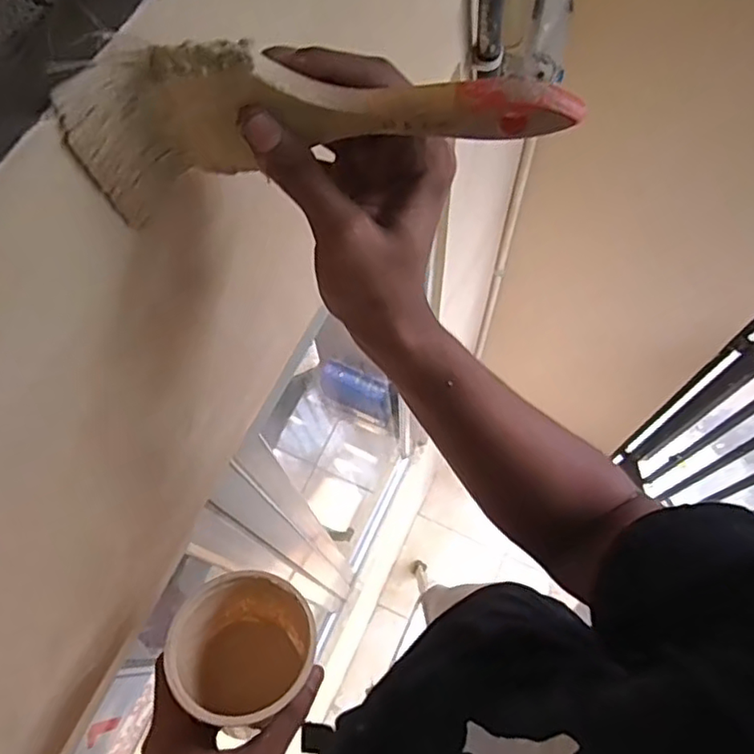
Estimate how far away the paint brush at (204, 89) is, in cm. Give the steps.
Edge pixels: (97, 190), (559, 85)
Real size across the view ≈ 19.5 cm
Apparent size = √((559 − 97)² + (190 − 85)²) = 474 px
Focal length ≈ 620 px
Depth = focal length × real size / apparent size = 620 × 19.5 / 474 = 25.5 cm
